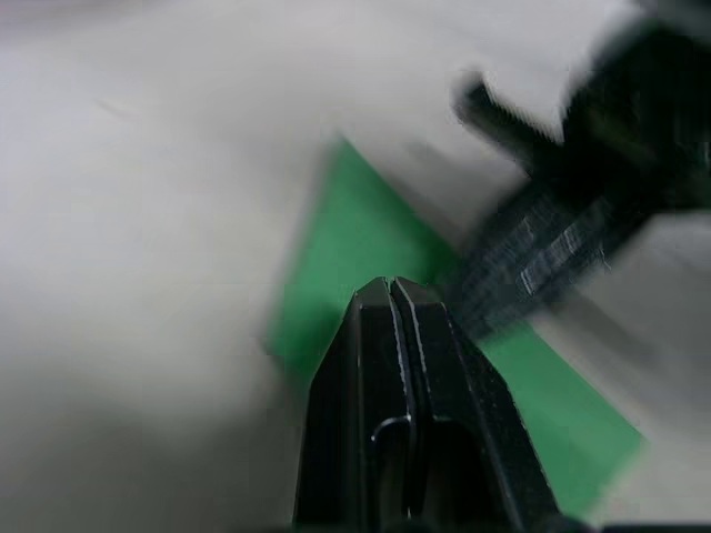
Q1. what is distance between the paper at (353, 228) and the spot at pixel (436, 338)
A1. ~3.6 in

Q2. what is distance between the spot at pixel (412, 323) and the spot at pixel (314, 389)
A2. ~0.7 in

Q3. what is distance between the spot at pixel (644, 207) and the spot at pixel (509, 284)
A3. ~1.8 in

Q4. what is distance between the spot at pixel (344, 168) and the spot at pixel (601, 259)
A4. ~4.0 in

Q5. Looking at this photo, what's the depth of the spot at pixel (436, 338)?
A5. 2.7 in, roughly.

